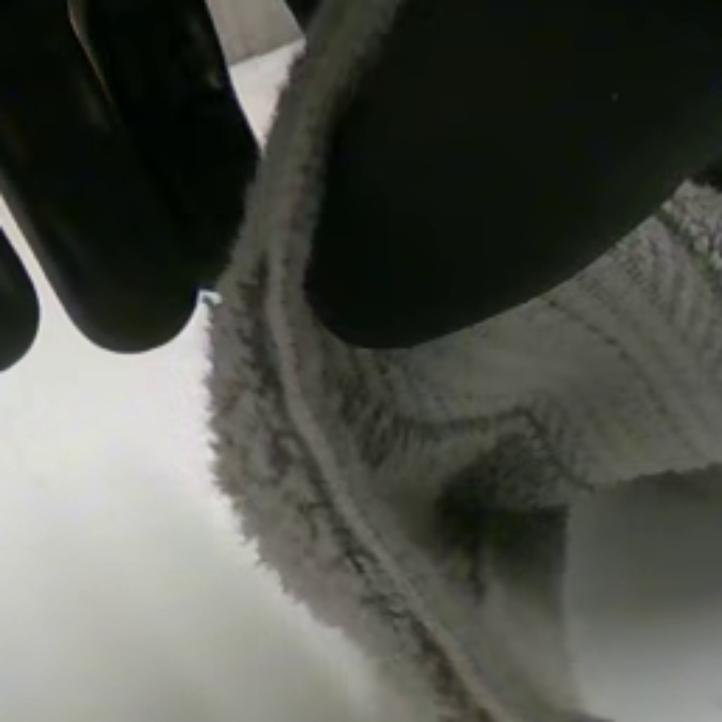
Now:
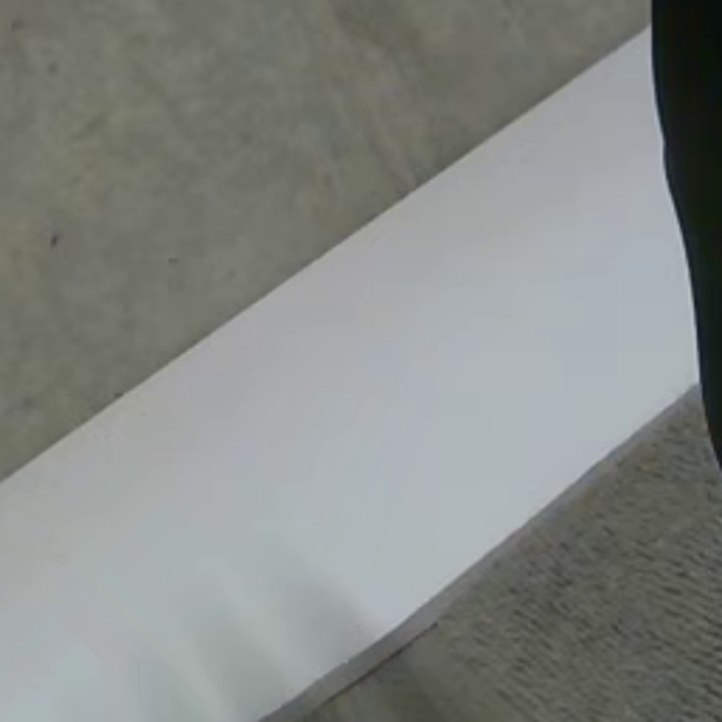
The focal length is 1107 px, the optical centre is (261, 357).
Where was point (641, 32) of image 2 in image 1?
out of view
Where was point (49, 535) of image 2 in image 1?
out of view
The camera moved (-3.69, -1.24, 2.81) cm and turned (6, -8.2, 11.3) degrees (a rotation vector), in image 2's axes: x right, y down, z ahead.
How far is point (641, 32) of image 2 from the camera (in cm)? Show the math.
In image 1: out of view, so can't triangulate
Estimated depth ≈ 73.6 cm
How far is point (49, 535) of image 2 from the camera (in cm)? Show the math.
In image 1: out of view, so can't triangulate
Estimated depth ≈ 56.3 cm
